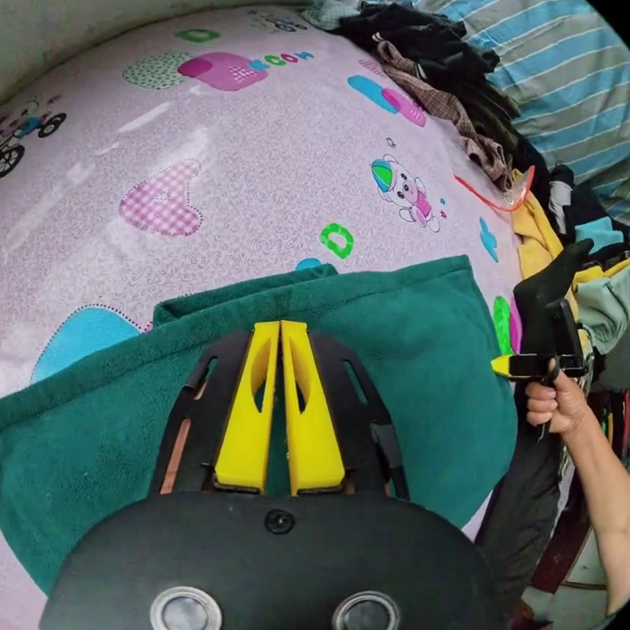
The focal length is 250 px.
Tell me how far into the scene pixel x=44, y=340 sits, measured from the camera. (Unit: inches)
5.6
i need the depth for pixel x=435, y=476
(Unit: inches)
9.3
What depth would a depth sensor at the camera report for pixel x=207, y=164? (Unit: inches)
9.7
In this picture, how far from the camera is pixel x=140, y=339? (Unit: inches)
6.1
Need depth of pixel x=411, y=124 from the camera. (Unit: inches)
18.9
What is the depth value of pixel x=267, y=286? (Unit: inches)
9.3
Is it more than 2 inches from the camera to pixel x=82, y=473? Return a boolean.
True
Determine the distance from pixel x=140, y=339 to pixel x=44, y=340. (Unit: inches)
4.5
